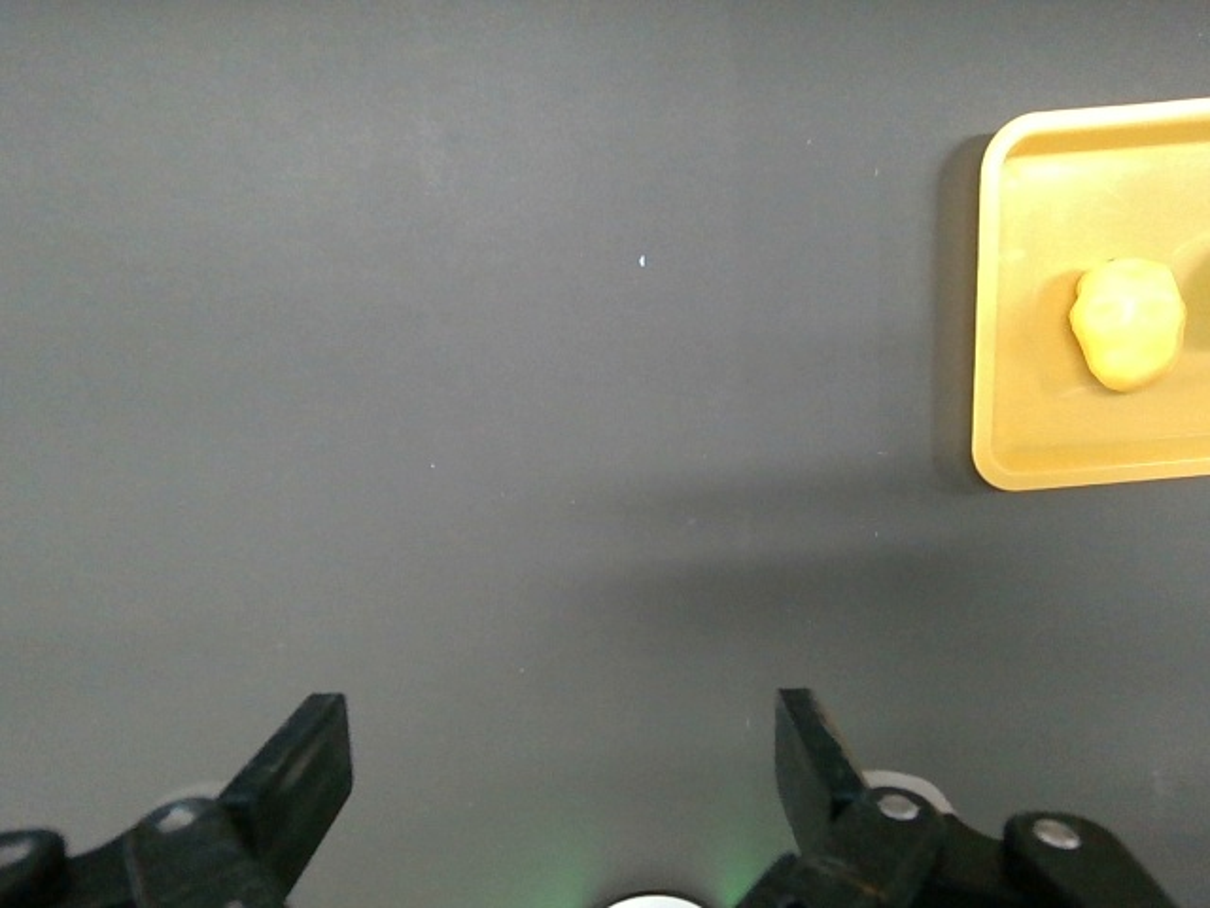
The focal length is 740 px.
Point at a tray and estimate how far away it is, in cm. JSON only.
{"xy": [1089, 188], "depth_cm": 52.3}
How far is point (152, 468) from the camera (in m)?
0.552
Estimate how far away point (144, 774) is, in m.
0.609
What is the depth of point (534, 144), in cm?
51.0
